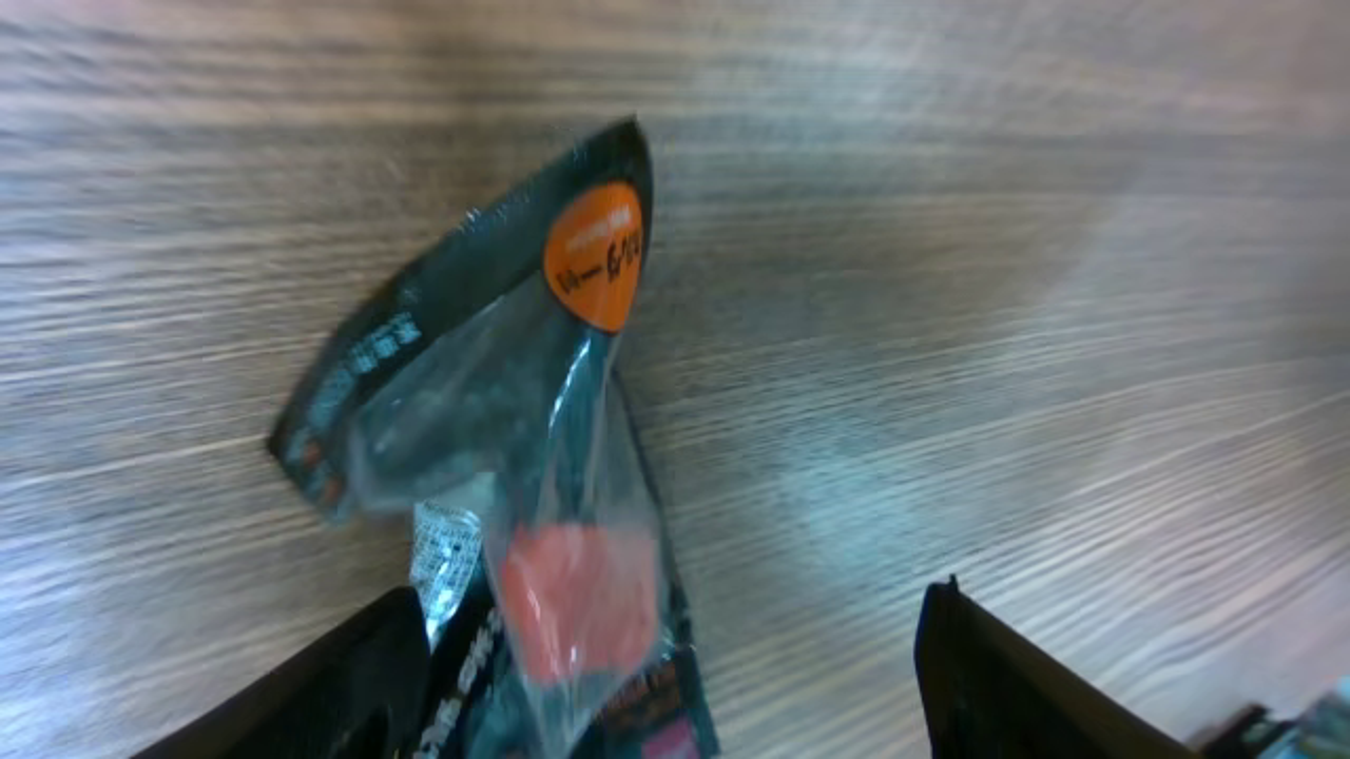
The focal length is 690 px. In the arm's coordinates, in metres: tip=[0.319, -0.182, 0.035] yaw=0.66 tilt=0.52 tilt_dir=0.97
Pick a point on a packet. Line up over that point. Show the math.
Packet: at (452, 422)
Going straight down, the gripper lands at: (557, 489)
Gap right in the image ≈ -0.020 m
Gap up in the image ≈ 0.020 m
Image right, in the arm's axes = (cos(yaw), sin(yaw)) = (cos(0.66), sin(0.66)) = (0.790, 0.613)
Image up, in the arm's axes = (-sin(yaw), cos(yaw)) = (-0.613, 0.790)
Move = gap right × image right + gap up × image up = -0.020 × (0.790, 0.613) + 0.020 × (-0.613, 0.790) = (-0.028, 0.004) m
New position = tip + move = (0.319, -0.182) + (-0.028, 0.004) = (0.291, -0.178) m
Distance to move = √((-0.028)² + 0.004²) = 0.028 m
Lined up already (within 0.02 m)? 0.028 ≥ 0.02, so no
